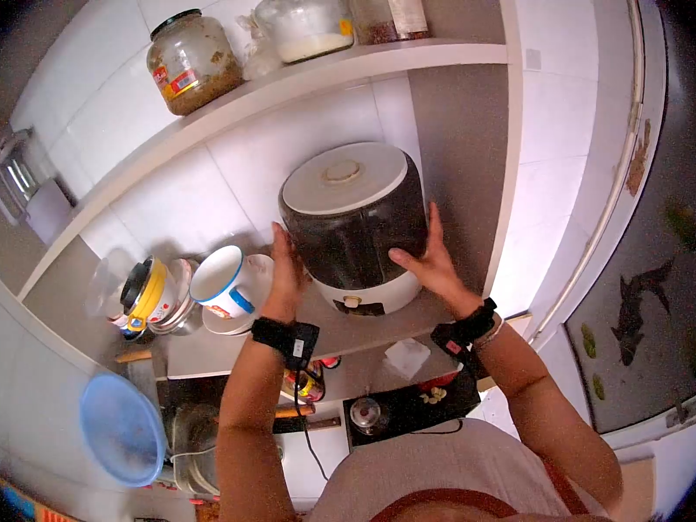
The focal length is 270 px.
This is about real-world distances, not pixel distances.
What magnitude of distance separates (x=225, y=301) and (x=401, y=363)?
0.480 metres

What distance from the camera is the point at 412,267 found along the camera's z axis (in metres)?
0.359

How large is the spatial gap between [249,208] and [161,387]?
20.93 inches

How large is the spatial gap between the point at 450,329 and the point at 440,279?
8.0 cm

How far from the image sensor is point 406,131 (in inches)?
18.35

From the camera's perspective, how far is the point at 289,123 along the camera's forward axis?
1.485ft

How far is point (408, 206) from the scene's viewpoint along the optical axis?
381 mm

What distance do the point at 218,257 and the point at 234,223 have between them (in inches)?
4.43

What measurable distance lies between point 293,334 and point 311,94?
1.341ft

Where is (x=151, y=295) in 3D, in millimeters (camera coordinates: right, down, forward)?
(-408, 69, 443)

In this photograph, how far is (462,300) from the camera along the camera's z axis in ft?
1.159

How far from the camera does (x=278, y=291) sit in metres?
0.382

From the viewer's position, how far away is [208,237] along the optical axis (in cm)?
59.2

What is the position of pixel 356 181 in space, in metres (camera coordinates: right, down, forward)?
(0.012, -0.110, 0.359)

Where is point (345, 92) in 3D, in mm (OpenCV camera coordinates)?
(-3, -304, 412)

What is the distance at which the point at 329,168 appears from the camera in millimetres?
397

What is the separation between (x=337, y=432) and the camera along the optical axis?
65.8cm
